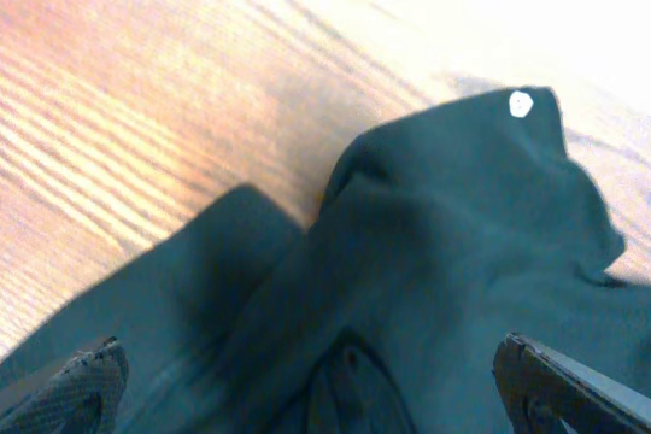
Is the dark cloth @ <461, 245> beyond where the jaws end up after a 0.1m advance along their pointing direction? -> Yes
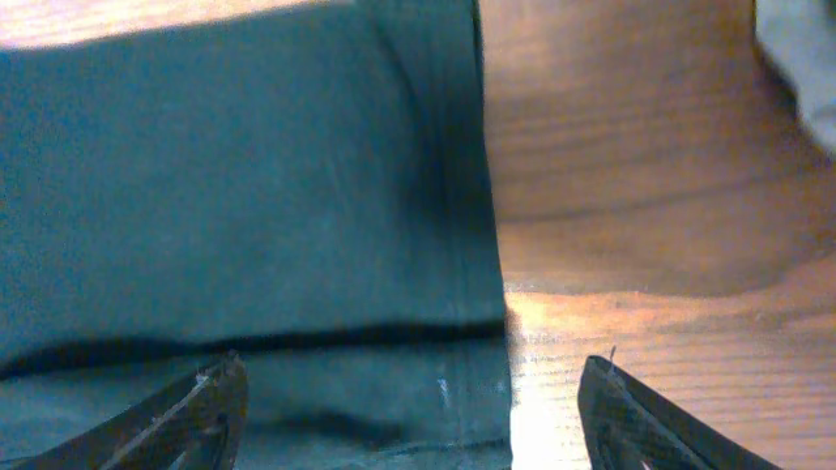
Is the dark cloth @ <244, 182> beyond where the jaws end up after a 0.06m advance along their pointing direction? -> Yes
